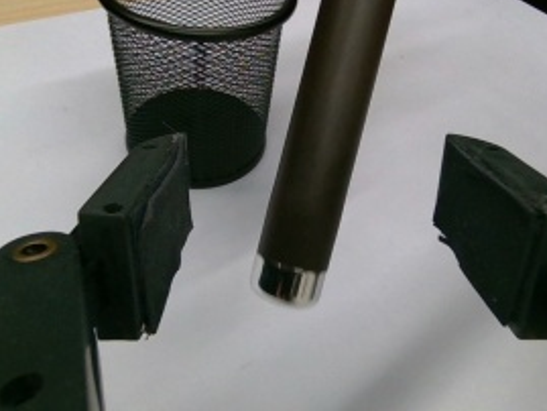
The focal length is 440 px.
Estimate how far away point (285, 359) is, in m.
0.189
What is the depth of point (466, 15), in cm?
44.4
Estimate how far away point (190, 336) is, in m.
0.190
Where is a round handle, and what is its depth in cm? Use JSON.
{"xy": [326, 127], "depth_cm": 10.3}
